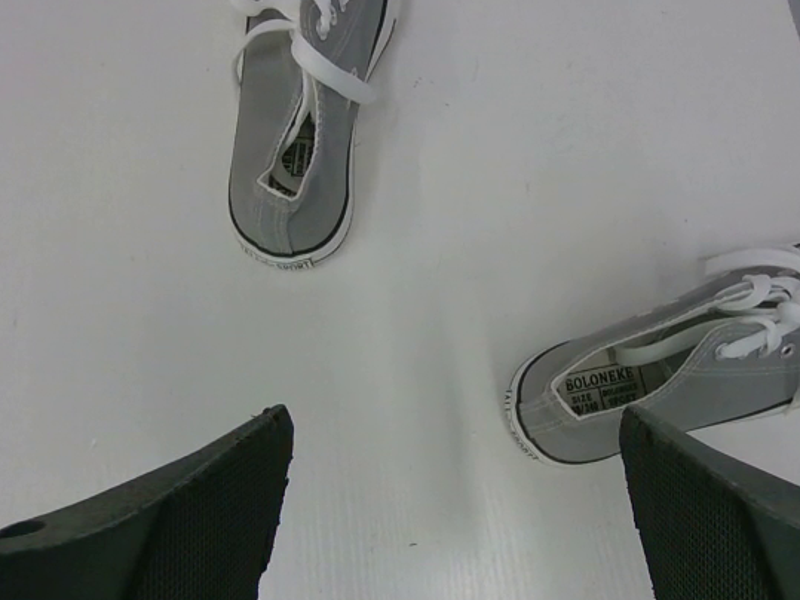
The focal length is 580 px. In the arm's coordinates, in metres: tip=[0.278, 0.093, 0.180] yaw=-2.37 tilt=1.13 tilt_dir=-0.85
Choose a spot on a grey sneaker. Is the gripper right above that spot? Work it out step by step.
Grey sneaker: pixel (787, 321)
Spot straight below the gripper: (421, 460)
Gap right in the image ~ 0.173 m
Gap up in the image ~ 0.060 m
Image right, in the arm's axes = (cos(yaw), sin(yaw)) = (cos(-2.37), sin(-2.37)) = (-0.717, -0.697)
Image up, in the arm's axes = (-sin(yaw), cos(yaw)) = (0.697, -0.717)
Move = gap right * image right + gap up * image up = 0.173 * (-0.717, -0.697) + 0.060 * (0.697, -0.717) = (-0.082, -0.164) m
New position = tip + move = (0.278, 0.093) + (-0.082, -0.164) = (0.196, -0.071) m
Distance to move = sqrt((-0.082)**2 + (-0.164)**2) = 0.183 m
Lined up (within 0.02 m)? 0.183 >= 0.02, so no
